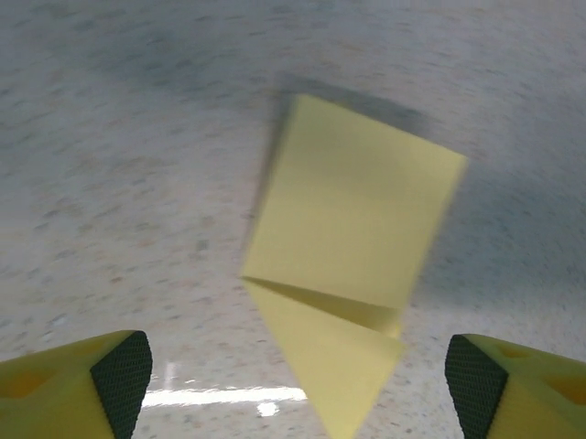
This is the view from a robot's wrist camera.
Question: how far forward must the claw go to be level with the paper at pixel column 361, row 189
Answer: About 100 millimetres

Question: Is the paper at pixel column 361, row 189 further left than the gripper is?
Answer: No

